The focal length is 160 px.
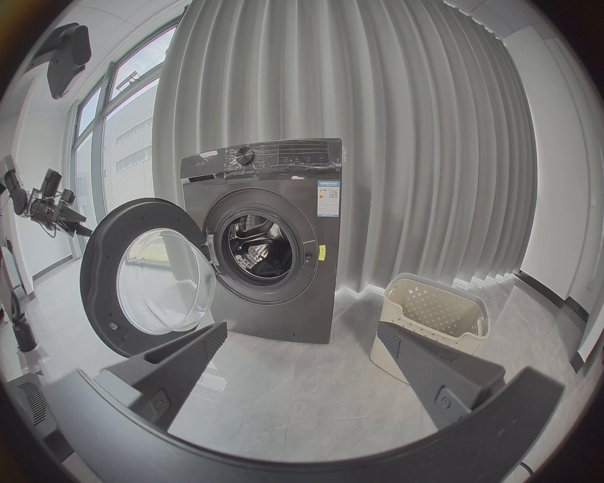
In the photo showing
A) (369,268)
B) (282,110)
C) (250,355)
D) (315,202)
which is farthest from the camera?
(369,268)

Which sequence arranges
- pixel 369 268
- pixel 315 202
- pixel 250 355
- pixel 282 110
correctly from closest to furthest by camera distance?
pixel 315 202 < pixel 250 355 < pixel 282 110 < pixel 369 268

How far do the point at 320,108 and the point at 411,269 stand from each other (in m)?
1.177

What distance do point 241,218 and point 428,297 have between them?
82.1cm

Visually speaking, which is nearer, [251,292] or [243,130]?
[251,292]

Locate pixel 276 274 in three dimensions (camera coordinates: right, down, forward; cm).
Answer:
(-11.0, 14.2, 68.8)

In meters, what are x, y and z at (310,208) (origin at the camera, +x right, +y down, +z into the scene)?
(0.026, -0.101, 0.498)

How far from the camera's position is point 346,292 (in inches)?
42.92

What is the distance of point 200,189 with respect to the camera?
1.711 feet

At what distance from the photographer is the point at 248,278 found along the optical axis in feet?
2.206

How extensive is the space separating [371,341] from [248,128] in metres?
1.337

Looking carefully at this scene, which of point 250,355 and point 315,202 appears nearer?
point 315,202

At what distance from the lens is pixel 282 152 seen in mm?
452

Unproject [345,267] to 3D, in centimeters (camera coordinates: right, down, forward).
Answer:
(28.7, 17.0, 105.6)

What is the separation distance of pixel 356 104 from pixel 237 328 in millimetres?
1368

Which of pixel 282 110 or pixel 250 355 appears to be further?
pixel 282 110

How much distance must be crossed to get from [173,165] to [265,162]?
871 millimetres

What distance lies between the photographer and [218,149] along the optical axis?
0.475 meters

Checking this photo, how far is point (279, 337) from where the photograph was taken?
0.699 m

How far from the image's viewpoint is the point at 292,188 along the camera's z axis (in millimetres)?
483

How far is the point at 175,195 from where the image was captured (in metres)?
0.910

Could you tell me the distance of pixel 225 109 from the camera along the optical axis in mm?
744

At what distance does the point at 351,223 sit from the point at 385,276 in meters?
0.451
